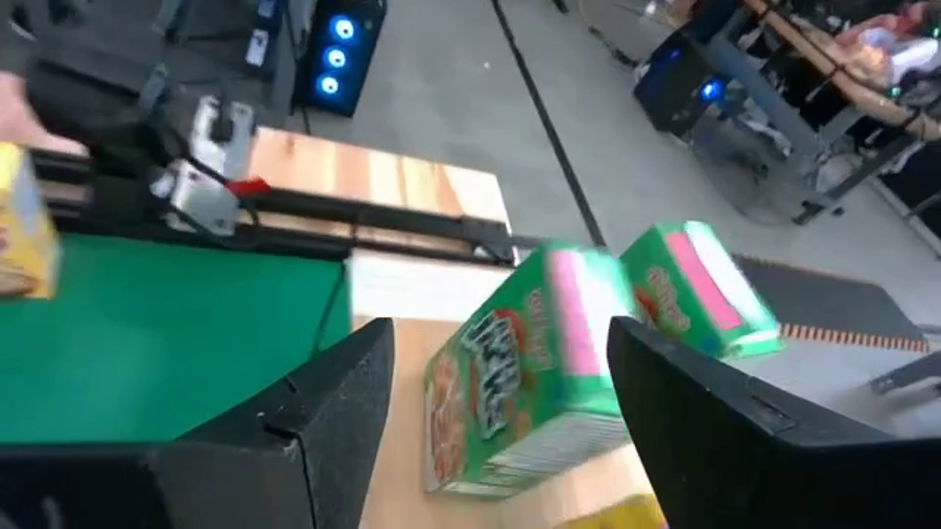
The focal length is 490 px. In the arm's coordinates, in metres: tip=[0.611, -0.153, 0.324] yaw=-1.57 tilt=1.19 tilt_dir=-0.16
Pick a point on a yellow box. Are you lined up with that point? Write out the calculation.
Yellow box: pixel (31, 250)
Going straight down, the gripper lands: below the picture
Offset right in the picture ≈ -0.237 m
Offset up in the picture ≈ 0.174 m
Picture right, in the arm's axes = (cos(yaw), sin(yaw)) = (cos(-1.57), sin(-1.57)) = (0.001, -1.000)
Picture up, in the arm's axes = (-sin(yaw), cos(yaw)) = (1.000, 0.001)
Move = offset right · picture right + offset up · picture up = -0.237 · (0.001, -1.000) + 0.174 · (1.000, 0.001) = (0.174, 0.237) m
Target = tip + move = (0.611, -0.153) + (0.174, 0.237) = (0.785, 0.084) m
Distance to move = √(0.174² + 0.237²) = 0.294 m
Lined up (within 0.02 m)? 0.294 ≥ 0.02, so no
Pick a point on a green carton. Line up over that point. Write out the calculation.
Green carton: pixel (694, 293)
Going straight down, the gripper lands: below the picture
Offset right in the picture ≈ 0.116 m
Offset up in the picture ≈ 0.086 m
Picture right, in the arm's axes = (cos(yaw), sin(yaw)) = (cos(-1.57), sin(-1.57)) = (0.001, -1.000)
Picture up, in the arm's axes = (-sin(yaw), cos(yaw)) = (1.000, 0.001)
Move = offset right · picture right + offset up · picture up = 0.116 · (0.001, -1.000) + 0.086 · (1.000, 0.001) = (0.086, -0.116) m
Target = tip + move = (0.611, -0.153) + (0.086, -0.116) = (0.697, -0.269) m
Distance to move = √(0.086² + (-0.116)²) = 0.144 m
Lined up before moving (within 0.02 m)? 0.144 ≥ 0.02, so no
